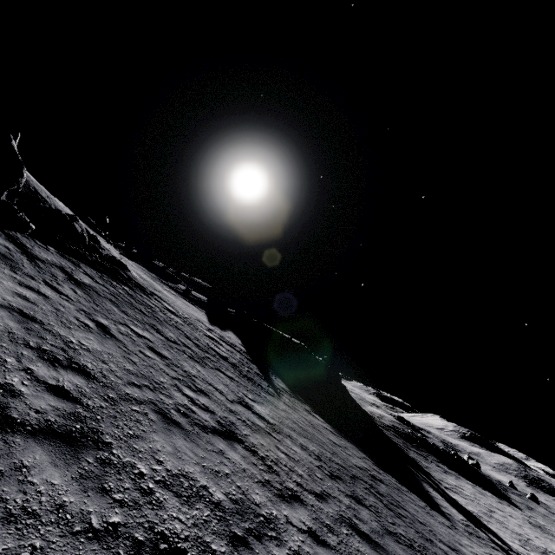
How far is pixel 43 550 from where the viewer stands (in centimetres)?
279

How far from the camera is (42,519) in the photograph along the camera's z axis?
3021 millimetres

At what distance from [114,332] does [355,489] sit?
1006cm

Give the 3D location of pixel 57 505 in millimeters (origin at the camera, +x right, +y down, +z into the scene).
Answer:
(-2581, 2672, 3258)

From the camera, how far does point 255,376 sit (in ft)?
55.7

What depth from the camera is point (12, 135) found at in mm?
14148

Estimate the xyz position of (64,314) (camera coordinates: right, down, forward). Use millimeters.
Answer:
(-6263, 1084, 8164)

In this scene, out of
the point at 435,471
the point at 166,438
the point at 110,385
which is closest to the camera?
the point at 166,438

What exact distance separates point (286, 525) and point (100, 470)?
3.84 m

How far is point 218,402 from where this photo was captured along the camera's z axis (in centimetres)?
931

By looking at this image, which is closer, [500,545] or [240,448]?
[240,448]

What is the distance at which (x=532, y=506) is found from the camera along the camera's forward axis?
43688mm

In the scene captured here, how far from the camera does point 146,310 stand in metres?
14.8

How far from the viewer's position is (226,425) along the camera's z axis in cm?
812

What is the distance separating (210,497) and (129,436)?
1.82m

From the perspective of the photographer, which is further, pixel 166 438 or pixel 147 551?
pixel 166 438

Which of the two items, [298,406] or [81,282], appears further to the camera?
[298,406]

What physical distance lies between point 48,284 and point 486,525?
28.2 meters

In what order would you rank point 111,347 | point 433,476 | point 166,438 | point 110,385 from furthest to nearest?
point 433,476 > point 111,347 > point 110,385 > point 166,438

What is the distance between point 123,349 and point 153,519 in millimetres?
5584

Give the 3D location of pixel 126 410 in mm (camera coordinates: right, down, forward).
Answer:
(-3133, 2756, 5746)

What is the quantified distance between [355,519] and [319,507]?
1.57 m

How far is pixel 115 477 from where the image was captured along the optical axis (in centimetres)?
410
